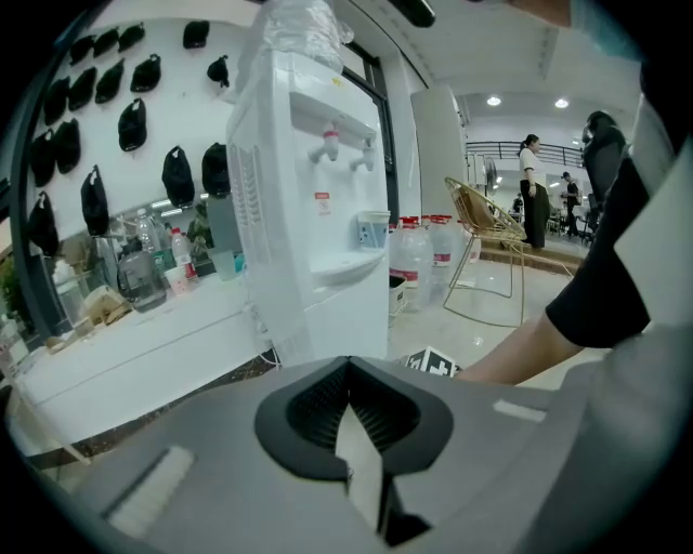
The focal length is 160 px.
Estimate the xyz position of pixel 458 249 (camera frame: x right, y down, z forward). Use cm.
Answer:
(82.5, -21.3, 108.4)

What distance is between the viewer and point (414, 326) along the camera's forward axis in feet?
2.572

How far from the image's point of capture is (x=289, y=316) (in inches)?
12.28

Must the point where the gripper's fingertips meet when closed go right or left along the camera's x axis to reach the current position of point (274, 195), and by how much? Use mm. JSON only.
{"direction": "left", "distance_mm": 114}

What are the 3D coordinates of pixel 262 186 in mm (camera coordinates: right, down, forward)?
(-138, -147, 226)

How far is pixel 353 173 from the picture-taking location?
32.8cm

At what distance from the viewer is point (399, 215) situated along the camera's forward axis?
1702mm

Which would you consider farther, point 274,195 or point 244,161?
point 244,161

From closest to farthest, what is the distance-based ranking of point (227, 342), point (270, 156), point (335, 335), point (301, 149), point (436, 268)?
point (270, 156) → point (301, 149) → point (335, 335) → point (227, 342) → point (436, 268)

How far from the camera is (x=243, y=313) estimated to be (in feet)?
1.542

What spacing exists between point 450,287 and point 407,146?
1.470 meters

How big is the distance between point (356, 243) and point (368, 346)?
0.301 metres

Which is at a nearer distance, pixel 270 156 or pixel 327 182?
pixel 270 156

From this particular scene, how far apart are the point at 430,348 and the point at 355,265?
19.8cm

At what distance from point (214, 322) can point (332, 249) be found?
441mm

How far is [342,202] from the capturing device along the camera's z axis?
1.052ft

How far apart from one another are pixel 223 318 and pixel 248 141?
0.485 meters

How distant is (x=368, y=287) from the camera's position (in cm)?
39.7

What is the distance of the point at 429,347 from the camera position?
0.836ft

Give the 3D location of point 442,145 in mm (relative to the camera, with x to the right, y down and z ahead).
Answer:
(887, -1253, 1170)

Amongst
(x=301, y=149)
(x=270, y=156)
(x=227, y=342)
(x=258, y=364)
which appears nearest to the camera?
(x=270, y=156)

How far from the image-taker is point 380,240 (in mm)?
346

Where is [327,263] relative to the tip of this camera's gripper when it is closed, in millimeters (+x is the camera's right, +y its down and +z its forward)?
(-45, -79, 180)

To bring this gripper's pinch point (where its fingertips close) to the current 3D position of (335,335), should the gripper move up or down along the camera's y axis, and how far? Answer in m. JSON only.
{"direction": "down", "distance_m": 0.069}

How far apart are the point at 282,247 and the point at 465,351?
2.630ft

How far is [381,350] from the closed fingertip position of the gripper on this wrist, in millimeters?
497

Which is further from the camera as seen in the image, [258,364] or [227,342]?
[258,364]
